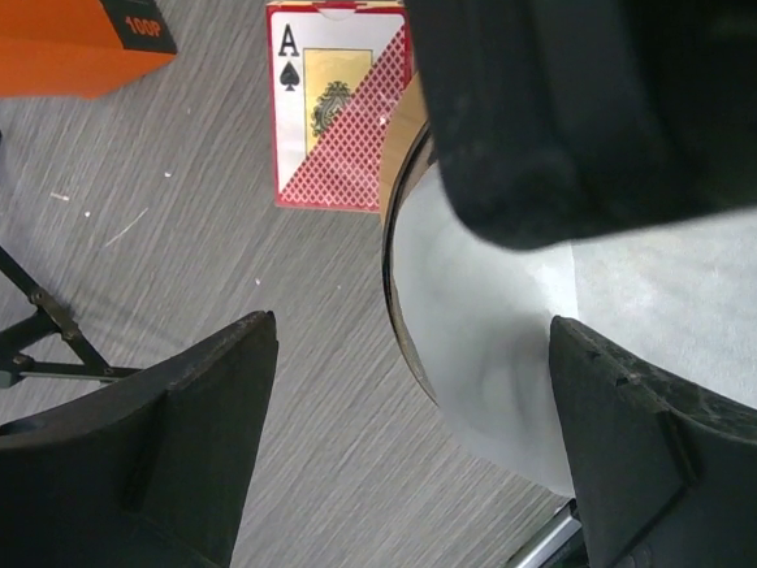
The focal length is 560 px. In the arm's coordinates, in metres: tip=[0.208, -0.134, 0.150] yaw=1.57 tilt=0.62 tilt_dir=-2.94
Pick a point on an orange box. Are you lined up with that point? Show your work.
Orange box: pixel (4, 18)
Spot straight below the gripper: (455, 223)
Offset right in the picture ≈ -0.136 m
Offset up in the picture ≈ 0.084 m
Picture right, in the arm's axes = (cos(yaw), sin(yaw)) = (cos(1.57), sin(1.57)) = (0.001, 1.000)
Picture up, in the arm's axes = (-sin(yaw), cos(yaw)) = (-1.000, 0.001)
Move = offset right * picture right + offset up * picture up = -0.136 * (0.001, 1.000) + 0.084 * (-1.000, 0.001) = (-0.084, -0.136) m
Target = tip + move = (0.208, -0.134) + (-0.084, -0.136) = (0.124, -0.270) m
Length of the move = sqrt((-0.084)^2 + (-0.136)^2) = 0.160 m
Lined up (within 0.02 m)? 0.160 >= 0.02, so no
